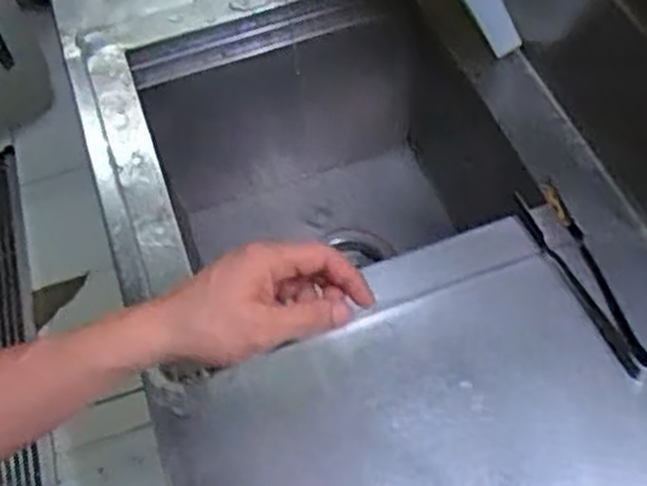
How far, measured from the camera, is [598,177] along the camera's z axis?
0.746 m

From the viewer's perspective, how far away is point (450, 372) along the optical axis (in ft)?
2.179

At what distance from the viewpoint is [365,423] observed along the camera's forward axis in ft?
2.135

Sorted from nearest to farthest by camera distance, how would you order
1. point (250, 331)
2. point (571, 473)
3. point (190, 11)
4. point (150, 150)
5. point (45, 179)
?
point (250, 331), point (571, 473), point (150, 150), point (190, 11), point (45, 179)

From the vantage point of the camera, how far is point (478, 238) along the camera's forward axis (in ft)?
2.384

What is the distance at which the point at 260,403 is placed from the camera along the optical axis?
2.199 ft

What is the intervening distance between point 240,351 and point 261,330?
1.7cm

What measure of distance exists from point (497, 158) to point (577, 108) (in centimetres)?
18.5

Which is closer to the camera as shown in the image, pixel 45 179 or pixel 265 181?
pixel 265 181

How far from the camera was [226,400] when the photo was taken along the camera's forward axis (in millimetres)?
675

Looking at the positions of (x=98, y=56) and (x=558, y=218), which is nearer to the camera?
(x=558, y=218)

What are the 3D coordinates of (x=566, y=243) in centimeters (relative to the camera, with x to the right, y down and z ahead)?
(20.0, 0.1, 71.0)

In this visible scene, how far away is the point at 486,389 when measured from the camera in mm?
653

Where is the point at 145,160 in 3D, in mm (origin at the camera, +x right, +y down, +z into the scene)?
(-166, -78, 823)

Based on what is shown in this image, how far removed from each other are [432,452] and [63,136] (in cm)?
165.9

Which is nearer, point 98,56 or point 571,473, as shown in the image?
point 571,473

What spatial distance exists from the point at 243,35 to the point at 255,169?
195 mm

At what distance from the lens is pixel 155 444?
0.645 metres

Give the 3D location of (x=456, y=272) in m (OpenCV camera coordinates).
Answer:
(0.109, 0.024, 0.709)

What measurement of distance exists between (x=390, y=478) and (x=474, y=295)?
0.542 feet

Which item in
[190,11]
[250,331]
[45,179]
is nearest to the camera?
[250,331]

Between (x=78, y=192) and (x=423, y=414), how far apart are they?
1.626 metres

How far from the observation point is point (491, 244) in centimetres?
71.8
